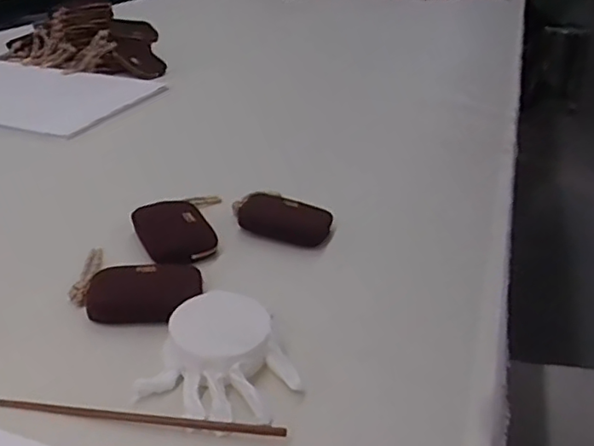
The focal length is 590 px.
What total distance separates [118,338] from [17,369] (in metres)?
0.09

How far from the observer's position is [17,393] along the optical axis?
51.0cm

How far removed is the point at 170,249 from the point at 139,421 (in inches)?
10.03

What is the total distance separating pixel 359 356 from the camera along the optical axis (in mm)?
571

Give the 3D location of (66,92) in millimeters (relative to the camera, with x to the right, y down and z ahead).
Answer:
(-513, -290, 1303)

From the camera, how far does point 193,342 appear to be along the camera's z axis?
54.3 cm

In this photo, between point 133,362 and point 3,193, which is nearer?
point 133,362

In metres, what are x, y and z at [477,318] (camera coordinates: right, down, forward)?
(0.192, 0.102, 0.633)

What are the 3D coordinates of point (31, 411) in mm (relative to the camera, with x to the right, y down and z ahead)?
(-224, 159, 494)

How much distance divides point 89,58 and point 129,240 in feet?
2.84

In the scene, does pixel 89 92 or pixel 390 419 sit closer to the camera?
pixel 390 419

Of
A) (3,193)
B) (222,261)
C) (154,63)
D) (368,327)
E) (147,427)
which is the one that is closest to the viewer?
(147,427)

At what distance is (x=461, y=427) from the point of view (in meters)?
0.51

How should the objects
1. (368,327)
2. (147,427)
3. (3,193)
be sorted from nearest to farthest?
(147,427) < (368,327) < (3,193)

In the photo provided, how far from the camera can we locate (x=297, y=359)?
0.57 m

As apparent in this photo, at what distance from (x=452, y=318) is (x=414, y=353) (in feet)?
0.23

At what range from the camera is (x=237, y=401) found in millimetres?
522

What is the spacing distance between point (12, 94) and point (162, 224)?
0.77m

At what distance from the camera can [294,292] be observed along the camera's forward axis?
69.3cm

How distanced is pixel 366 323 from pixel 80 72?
1.11m

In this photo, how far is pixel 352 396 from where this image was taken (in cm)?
52.2

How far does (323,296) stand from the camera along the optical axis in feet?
2.25

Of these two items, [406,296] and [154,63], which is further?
[154,63]
